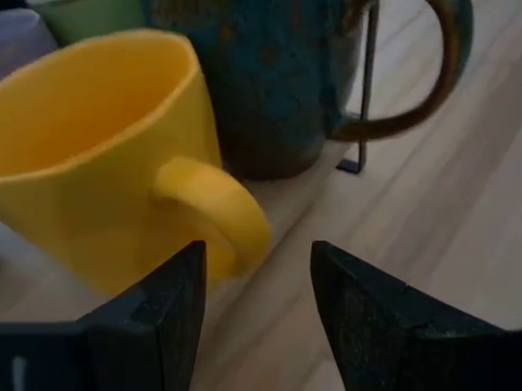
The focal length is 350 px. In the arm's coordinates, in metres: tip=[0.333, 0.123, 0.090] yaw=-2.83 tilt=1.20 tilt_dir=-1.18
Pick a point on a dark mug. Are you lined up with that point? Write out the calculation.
Dark mug: pixel (285, 76)
Going straight down, the gripper lands at: (265, 259)
Error right in the image ≈ 0.016 m
Error up in the image ≈ 0.068 m
Image right, in the arm's axes = (cos(yaw), sin(yaw)) = (cos(-2.83), sin(-2.83)) = (-0.952, -0.307)
Image up, in the arm's axes = (-sin(yaw), cos(yaw)) = (0.307, -0.952)
Move = error right * image right + error up * image up = 0.016 * (-0.952, -0.307) + 0.068 * (0.307, -0.952) = (0.006, -0.070) m
New position = tip + move = (0.333, 0.123) + (0.006, -0.070) = (0.339, 0.053) m
Length of the move = sqrt(0.006^2 + (-0.070)^2) = 0.070 m
Lined up (within 0.02 m)? 0.070 >= 0.02, so no
